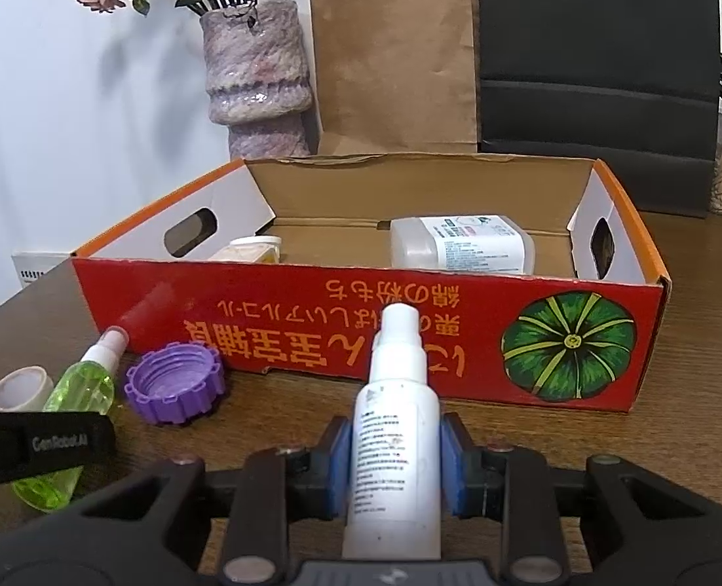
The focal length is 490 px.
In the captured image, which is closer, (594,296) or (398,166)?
(594,296)

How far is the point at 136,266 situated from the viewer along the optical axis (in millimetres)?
247

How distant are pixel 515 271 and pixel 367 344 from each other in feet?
0.385

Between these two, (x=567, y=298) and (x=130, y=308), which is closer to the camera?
(x=567, y=298)

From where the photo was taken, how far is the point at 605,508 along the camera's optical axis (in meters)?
0.068

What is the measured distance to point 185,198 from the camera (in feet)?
1.223

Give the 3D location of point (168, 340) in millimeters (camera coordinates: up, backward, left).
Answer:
(-27, -271, 114)

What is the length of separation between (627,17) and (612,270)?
310 millimetres

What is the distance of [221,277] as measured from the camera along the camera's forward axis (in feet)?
0.759

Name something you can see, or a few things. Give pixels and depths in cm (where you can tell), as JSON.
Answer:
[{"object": "black paper bag", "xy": [597, 55], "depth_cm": 39.7}, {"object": "small jar", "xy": [250, 250]}, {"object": "white spray bottle", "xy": [396, 448], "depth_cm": 12.3}, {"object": "brown paper bag", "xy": [394, 55], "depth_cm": 51.0}, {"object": "white container", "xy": [460, 245], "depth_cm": 28.4}, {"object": "red open cardboard box", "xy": [361, 344]}]

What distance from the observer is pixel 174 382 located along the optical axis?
0.239 m

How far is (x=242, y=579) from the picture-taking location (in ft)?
0.176

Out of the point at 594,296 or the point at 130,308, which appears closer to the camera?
the point at 594,296

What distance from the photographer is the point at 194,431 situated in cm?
22.6

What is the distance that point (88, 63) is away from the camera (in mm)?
725

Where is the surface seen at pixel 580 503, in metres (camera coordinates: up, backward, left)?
(-0.041, -0.082, -0.042)

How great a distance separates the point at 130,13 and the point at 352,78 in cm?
45.0

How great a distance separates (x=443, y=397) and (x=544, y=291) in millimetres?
77
